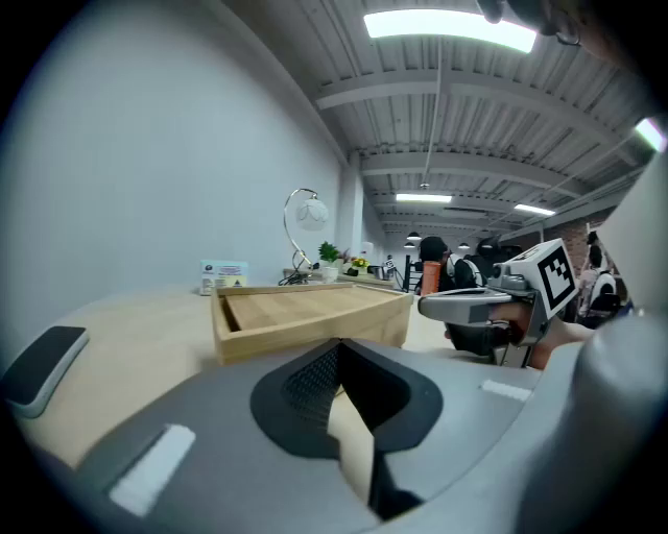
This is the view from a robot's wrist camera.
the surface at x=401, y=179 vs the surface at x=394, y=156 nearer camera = The surface at x=394, y=156
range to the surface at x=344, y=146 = 2.49 m
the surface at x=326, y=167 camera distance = 2.16 m
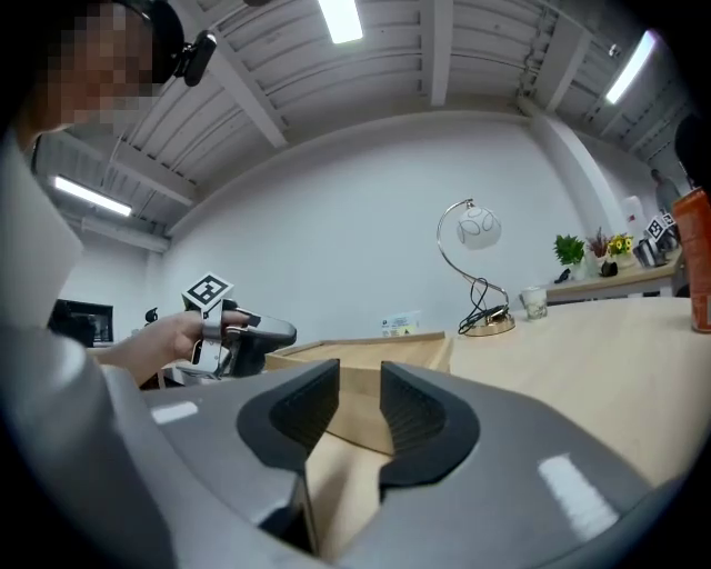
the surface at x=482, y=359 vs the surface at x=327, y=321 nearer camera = The surface at x=482, y=359
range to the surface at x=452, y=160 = 1.21 m
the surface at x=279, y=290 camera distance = 1.31 m
